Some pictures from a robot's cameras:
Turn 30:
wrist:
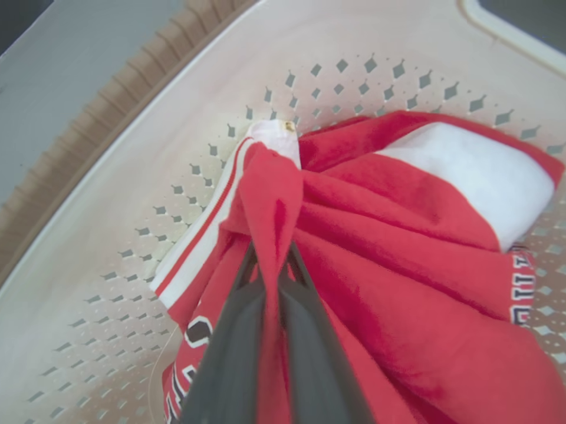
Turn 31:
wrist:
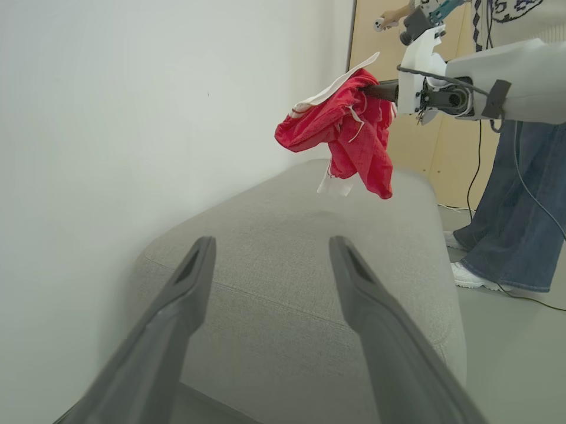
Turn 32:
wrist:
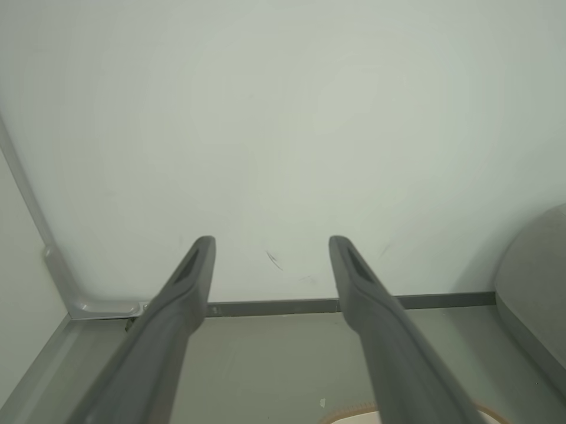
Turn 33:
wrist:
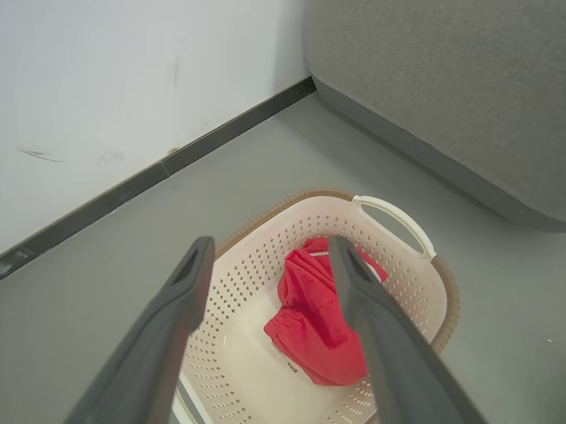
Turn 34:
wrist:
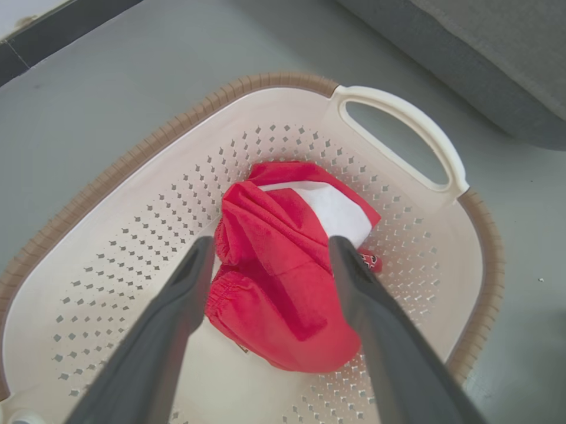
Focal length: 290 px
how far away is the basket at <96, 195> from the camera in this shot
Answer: 176 millimetres
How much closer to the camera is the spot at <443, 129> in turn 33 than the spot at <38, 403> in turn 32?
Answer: 123 millimetres
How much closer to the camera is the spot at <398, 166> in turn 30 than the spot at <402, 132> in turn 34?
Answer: 270 millimetres
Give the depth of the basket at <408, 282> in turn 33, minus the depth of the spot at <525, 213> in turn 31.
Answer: -521 millimetres
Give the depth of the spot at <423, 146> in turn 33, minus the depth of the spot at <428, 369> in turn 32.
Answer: 407 millimetres
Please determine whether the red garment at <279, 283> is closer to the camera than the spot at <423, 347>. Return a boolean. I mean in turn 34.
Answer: False
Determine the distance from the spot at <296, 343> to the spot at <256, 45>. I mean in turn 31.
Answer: 733 millimetres
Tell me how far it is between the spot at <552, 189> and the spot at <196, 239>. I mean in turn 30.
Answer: 166 millimetres
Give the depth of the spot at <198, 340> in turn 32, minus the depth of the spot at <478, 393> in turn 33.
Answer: 296 millimetres
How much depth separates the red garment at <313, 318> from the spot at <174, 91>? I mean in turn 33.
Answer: 146 millimetres
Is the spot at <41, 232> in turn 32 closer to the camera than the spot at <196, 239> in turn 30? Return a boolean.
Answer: False
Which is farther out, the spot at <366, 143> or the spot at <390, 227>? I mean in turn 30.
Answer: The spot at <366, 143>
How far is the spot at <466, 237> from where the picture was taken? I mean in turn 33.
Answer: 513 millimetres
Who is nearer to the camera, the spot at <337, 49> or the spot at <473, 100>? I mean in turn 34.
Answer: The spot at <473, 100>
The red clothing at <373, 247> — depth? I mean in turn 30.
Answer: 115 millimetres
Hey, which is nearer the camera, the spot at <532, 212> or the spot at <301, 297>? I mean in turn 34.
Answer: The spot at <301, 297>
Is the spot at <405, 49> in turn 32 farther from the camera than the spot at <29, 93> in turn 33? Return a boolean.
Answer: True
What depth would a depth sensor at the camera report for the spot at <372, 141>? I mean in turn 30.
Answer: 157 millimetres
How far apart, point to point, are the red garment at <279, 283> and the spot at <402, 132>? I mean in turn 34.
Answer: 290 millimetres
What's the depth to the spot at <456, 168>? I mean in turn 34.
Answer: 186 millimetres
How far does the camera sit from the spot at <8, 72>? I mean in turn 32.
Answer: 462 millimetres
